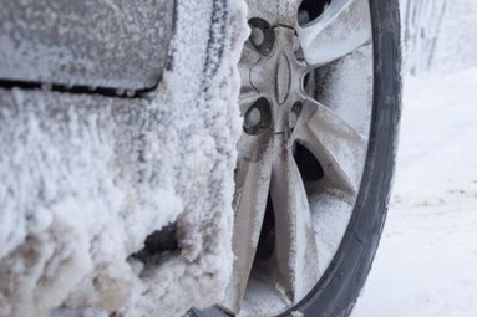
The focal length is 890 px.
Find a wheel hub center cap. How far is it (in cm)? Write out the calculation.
Position in the image: (280, 75)
Edges: (278, 131), (282, 26)
Size in the image = √((282 − 278)² + (131 − 26)²) = 105 px
True size ≈ 11.3 cm
Depth = focal length × true size ÷ size in the image = 890 × 11.3 ÷ 105 = 95.8 cm
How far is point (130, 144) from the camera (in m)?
0.630
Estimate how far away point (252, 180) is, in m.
0.946
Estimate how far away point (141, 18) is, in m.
0.634
